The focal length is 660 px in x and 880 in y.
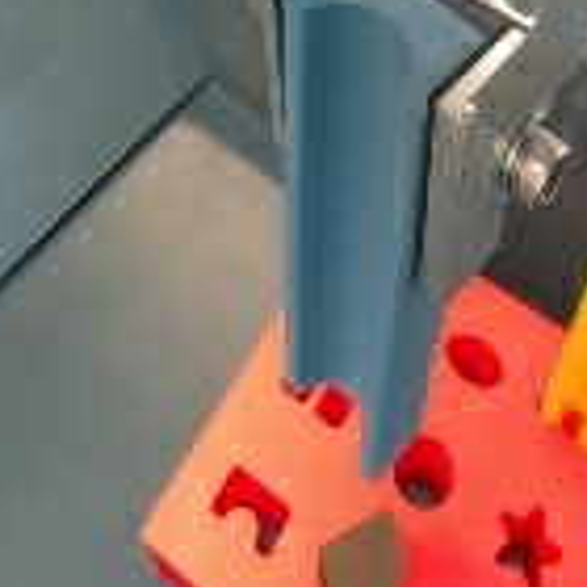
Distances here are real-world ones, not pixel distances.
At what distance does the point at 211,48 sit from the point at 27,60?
0.152 m

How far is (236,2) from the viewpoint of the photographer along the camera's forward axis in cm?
54.9

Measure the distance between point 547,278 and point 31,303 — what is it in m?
0.385

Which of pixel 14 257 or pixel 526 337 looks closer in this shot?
pixel 526 337

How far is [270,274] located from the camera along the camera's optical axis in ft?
1.676

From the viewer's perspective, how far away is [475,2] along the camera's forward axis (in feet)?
1.368

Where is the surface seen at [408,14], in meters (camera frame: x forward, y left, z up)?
(0.122, -0.022, 0.039)

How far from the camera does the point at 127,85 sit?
573 mm

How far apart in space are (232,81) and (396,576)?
390 mm

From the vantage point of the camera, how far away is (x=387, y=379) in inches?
6.07

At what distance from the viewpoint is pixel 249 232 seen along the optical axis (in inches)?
20.87

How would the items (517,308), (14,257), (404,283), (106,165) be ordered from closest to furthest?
(404,283) → (517,308) → (14,257) → (106,165)

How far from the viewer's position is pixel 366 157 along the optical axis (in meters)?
0.142

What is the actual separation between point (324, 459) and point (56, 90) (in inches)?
12.85

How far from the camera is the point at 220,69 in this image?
599 mm

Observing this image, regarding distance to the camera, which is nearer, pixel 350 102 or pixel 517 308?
pixel 350 102

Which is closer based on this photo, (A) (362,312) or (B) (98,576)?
(A) (362,312)

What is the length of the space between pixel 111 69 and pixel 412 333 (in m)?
0.479

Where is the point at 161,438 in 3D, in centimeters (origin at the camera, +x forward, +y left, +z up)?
(45.5, 8.9, -7.4)

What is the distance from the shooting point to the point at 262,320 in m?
0.492

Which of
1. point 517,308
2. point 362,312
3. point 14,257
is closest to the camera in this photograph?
point 362,312

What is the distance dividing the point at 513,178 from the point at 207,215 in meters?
0.445

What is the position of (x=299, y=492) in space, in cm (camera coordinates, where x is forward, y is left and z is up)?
(37.8, -0.4, -8.7)
